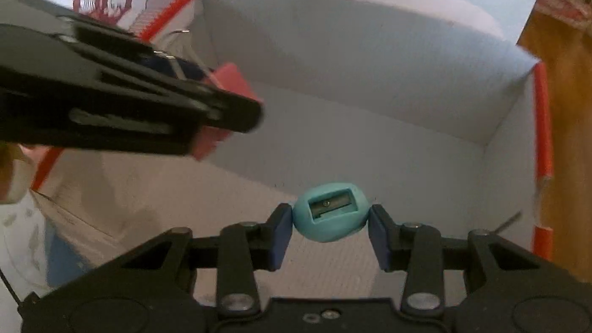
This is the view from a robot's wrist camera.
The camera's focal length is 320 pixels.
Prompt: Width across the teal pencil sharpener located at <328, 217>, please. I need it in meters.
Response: 0.032 meters

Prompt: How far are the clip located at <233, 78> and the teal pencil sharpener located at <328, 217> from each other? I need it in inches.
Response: 3.9 inches

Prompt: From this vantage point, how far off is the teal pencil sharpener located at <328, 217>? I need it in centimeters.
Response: 12.5 centimeters

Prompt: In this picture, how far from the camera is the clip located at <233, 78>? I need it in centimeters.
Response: 17.3 centimeters

